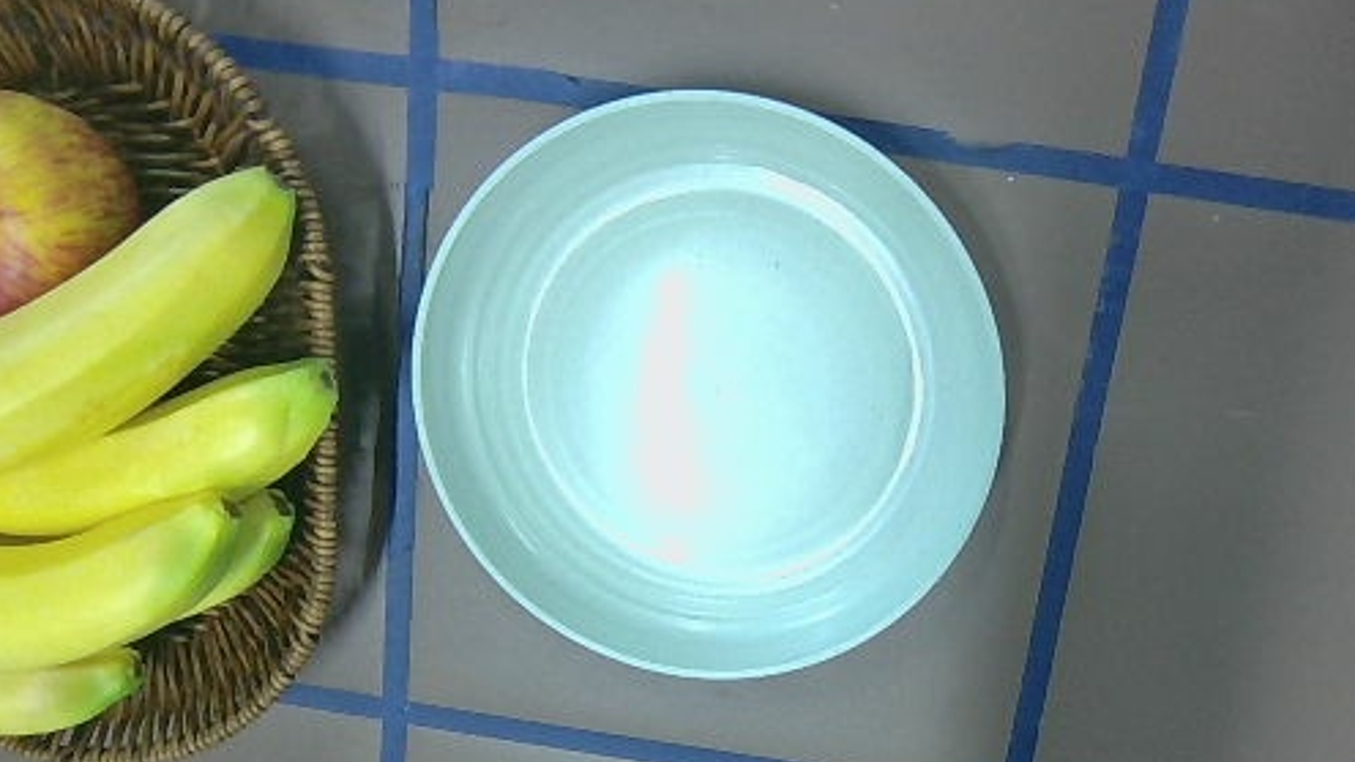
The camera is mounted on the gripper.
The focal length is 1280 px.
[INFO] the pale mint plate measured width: 19.5 cm
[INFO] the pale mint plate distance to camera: 43.6 cm
